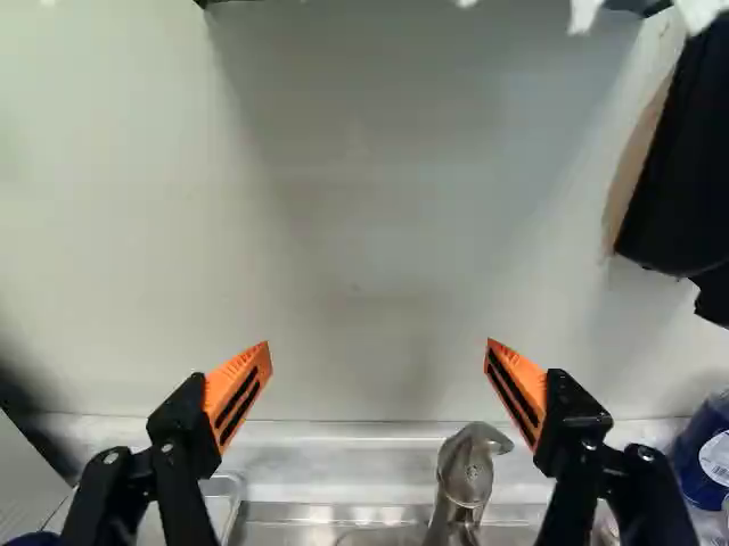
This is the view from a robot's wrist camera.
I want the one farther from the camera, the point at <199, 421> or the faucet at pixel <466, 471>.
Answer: the faucet at pixel <466, 471>
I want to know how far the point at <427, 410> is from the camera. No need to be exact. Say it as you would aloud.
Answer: three hundred fifty-seven millimetres
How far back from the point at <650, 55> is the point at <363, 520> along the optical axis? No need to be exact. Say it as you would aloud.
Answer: one hundred fifty-four millimetres
